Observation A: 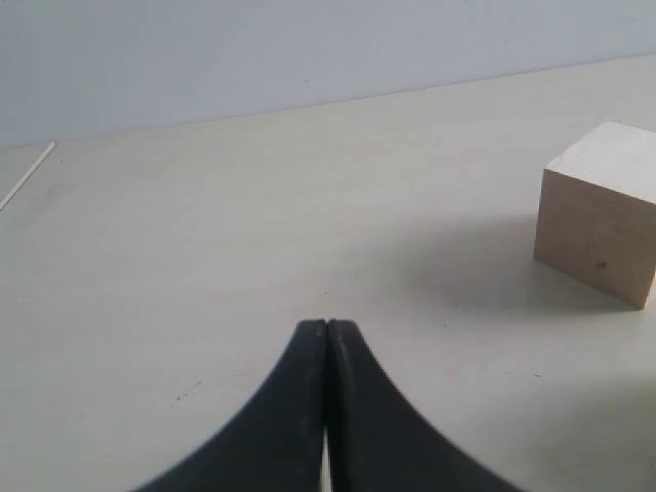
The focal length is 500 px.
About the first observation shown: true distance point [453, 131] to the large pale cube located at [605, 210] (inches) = 10.1
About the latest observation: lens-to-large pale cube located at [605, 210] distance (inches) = 12.3
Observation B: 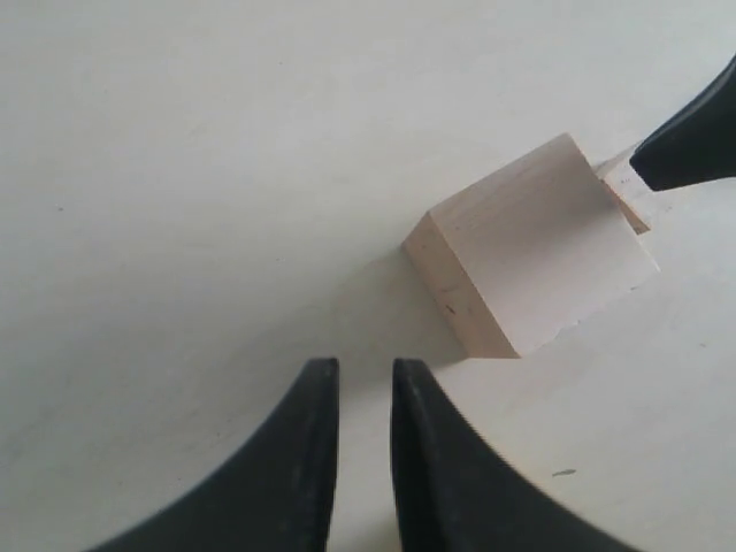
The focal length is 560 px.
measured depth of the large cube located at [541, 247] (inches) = 10.1
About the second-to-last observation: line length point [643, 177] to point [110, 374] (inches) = 14.3
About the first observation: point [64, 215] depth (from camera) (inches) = 20.6
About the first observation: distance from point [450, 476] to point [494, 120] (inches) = 21.3
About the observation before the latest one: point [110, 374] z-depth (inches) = 13.6
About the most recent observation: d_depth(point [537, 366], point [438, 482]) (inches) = 10.0
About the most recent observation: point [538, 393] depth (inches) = 12.8
